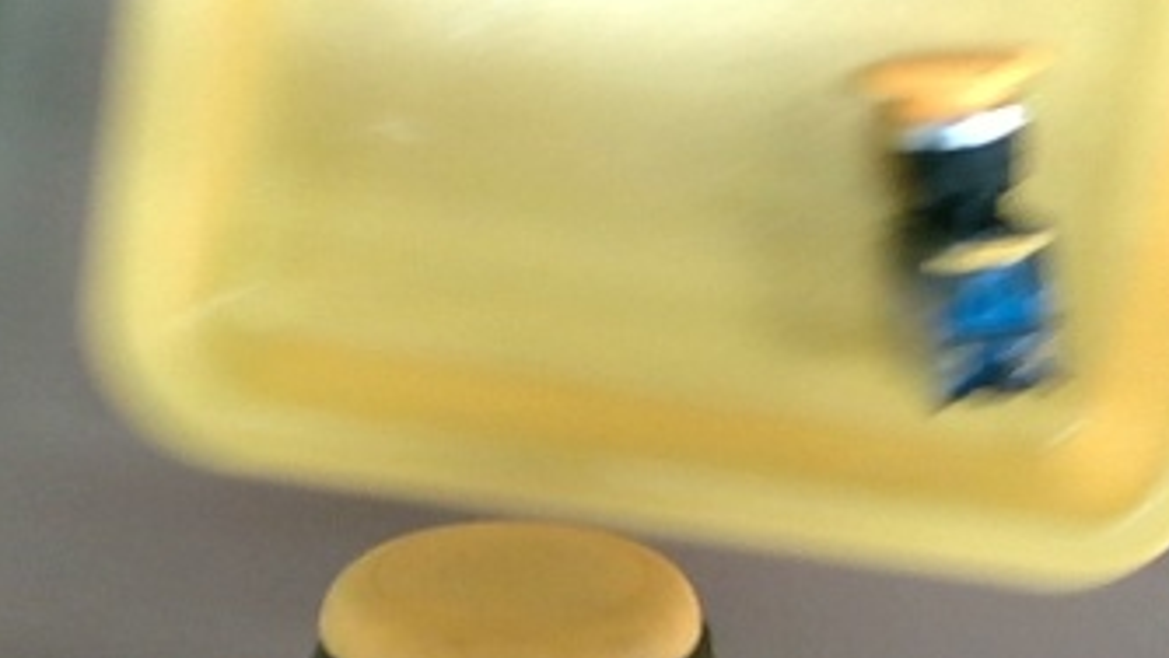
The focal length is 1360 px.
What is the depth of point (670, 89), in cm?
32.2
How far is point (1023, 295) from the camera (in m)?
0.30
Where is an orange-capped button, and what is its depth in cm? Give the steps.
Location: (512, 631)
Endpoints: (320, 633), (701, 633)
Size in pixels = 701 − 320 = 381 px
Real size ≈ 4.0 cm
Distance from the camera = focal length × real size / size in pixels = 1360 × 4.0 / 381 = 14.3 cm
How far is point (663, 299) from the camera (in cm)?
33.2
